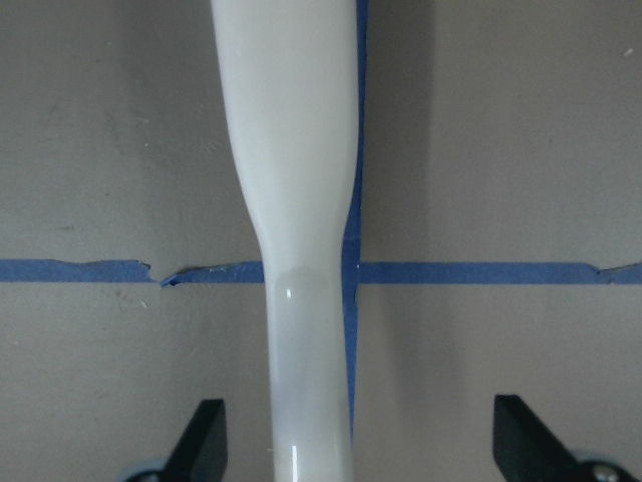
to get to the white brush handle seen at [286, 50], which way does the gripper go and how far on each axis
Answer: 2.2 cm left; 11.3 cm up; 2.7 cm back
